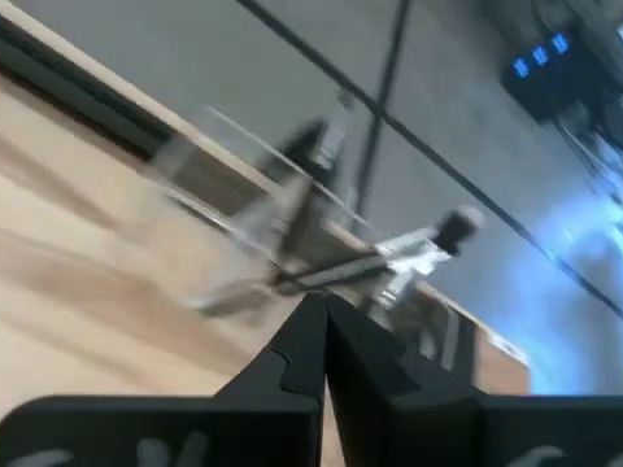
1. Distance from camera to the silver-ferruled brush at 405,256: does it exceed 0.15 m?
yep
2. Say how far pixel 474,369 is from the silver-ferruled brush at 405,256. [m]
roughly 0.17 m
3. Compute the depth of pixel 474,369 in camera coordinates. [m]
roughly 0.33 m
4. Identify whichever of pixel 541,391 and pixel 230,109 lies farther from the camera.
pixel 541,391
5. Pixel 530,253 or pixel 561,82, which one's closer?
pixel 530,253
